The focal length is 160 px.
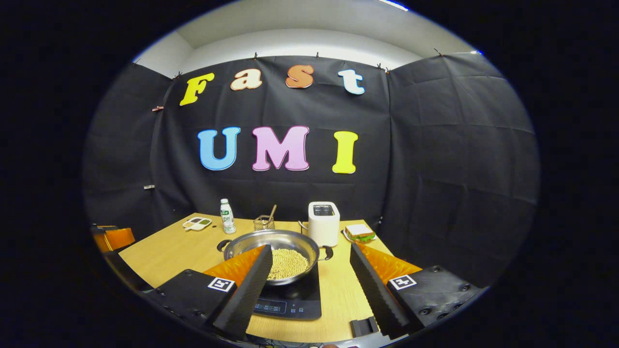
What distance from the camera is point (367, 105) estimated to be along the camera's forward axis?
3.236ft

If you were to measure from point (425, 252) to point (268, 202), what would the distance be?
1.115 metres

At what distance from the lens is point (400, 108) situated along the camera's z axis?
892 mm

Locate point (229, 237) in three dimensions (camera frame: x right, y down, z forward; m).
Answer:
(-0.404, 0.338, 0.657)

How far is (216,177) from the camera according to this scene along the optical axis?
945 millimetres

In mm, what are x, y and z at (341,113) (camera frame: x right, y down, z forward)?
(220, -506, 980)

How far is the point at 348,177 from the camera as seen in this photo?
1.043 m

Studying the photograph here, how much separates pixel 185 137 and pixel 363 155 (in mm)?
1330

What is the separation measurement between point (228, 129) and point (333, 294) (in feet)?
3.736

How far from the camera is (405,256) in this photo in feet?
2.636

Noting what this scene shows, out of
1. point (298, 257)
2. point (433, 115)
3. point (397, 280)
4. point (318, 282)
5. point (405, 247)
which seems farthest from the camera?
point (405, 247)

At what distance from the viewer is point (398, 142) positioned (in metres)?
0.958

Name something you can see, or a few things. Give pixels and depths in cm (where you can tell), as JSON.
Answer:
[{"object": "wire basket", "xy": [263, 222]}, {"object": "white boxy toaster", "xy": [323, 224], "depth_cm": 57.8}, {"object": "sandwich", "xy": [359, 232], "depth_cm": 62.5}, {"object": "round steel pot", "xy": [291, 241], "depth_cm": 50.7}, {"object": "bottle", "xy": [226, 216], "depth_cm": 67.4}, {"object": "flat black induction cooktop", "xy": [290, 299]}]

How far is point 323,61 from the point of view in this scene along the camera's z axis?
0.913 metres

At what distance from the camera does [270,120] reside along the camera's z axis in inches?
37.05

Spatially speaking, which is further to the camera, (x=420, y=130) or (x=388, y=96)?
(x=388, y=96)

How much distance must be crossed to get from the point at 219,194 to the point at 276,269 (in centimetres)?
80.7

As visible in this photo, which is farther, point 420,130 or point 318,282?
point 420,130
